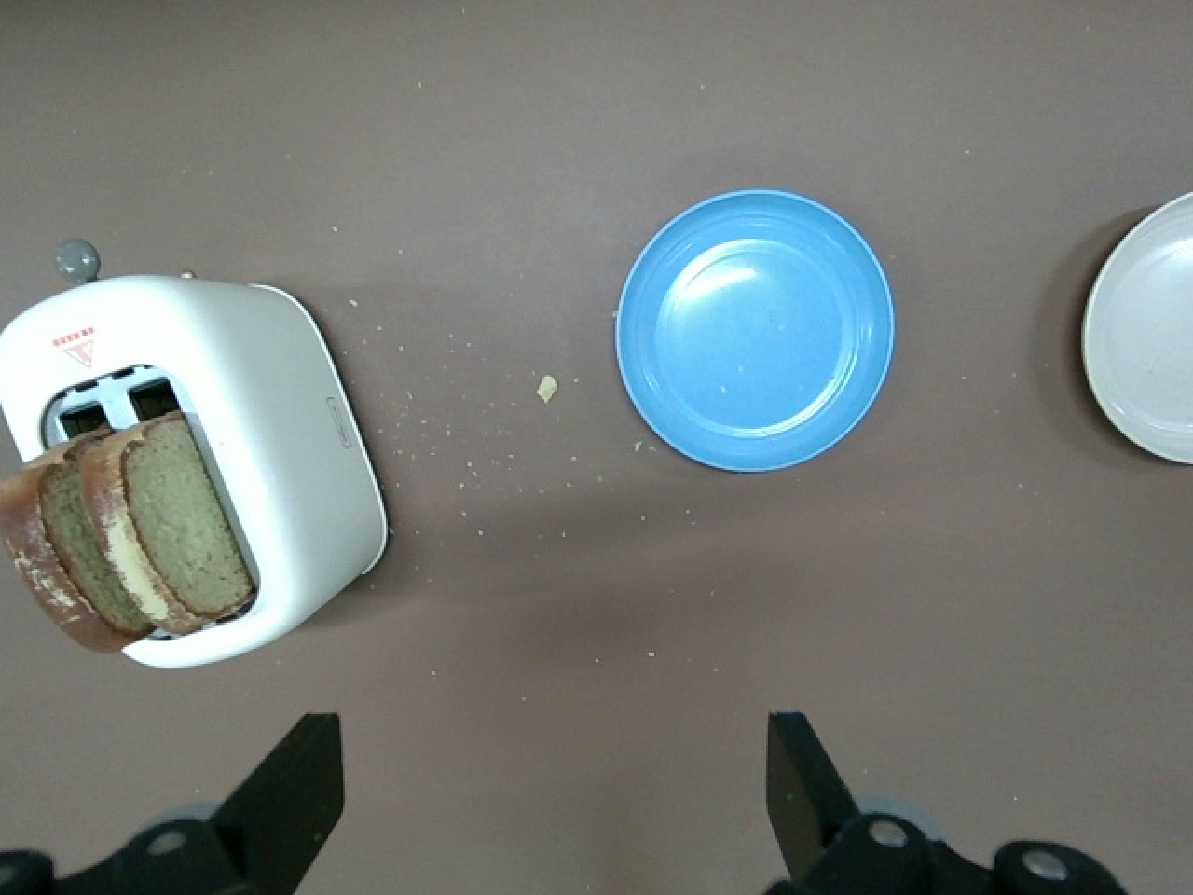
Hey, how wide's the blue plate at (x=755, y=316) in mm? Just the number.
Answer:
197
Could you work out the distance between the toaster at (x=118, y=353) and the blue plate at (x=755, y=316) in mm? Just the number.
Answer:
400
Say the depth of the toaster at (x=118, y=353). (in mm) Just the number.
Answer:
386
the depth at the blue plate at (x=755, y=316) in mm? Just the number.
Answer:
525
